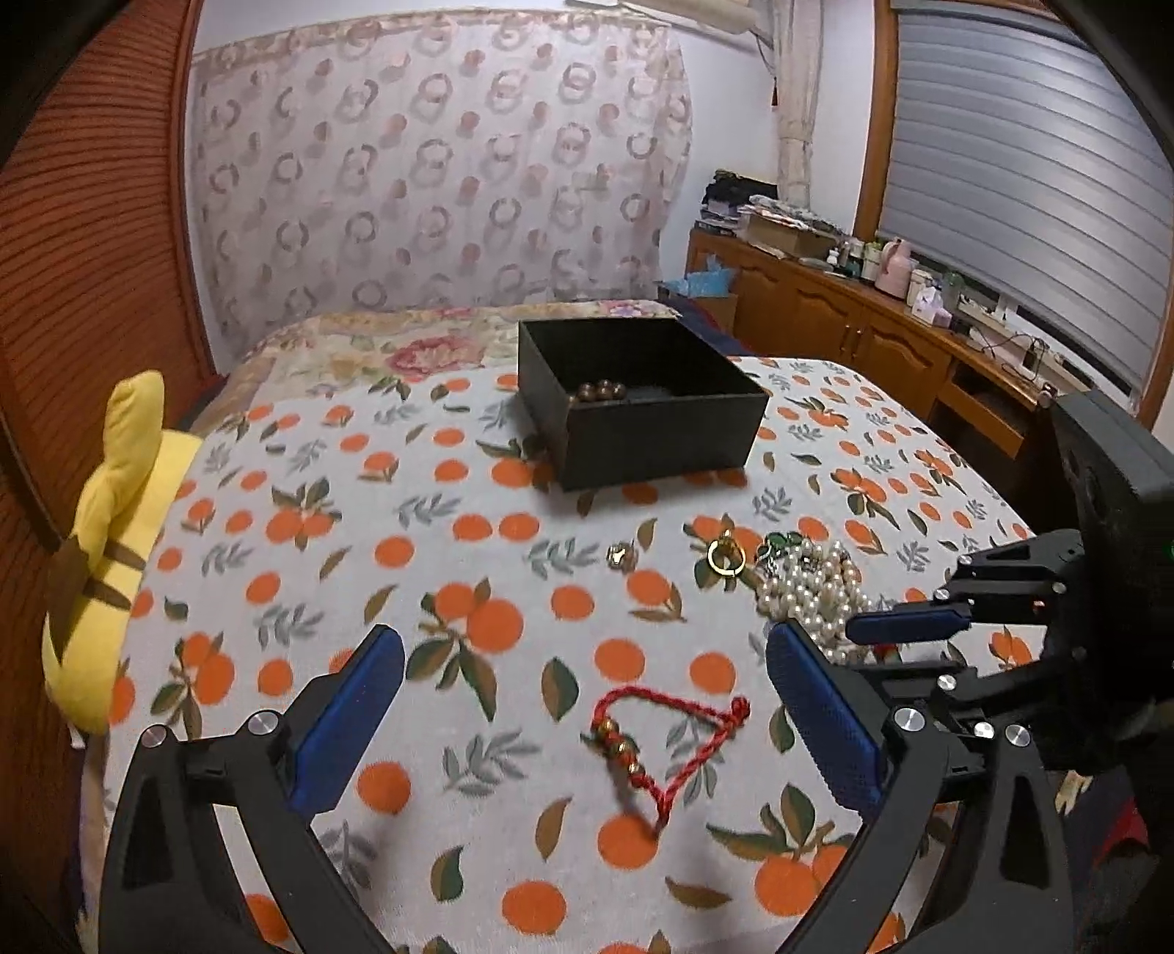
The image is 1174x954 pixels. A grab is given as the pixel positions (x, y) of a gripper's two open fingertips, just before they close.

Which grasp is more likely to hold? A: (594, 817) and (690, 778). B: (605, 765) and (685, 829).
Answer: A

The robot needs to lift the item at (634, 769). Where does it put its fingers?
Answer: [[594, 790], [664, 751]]

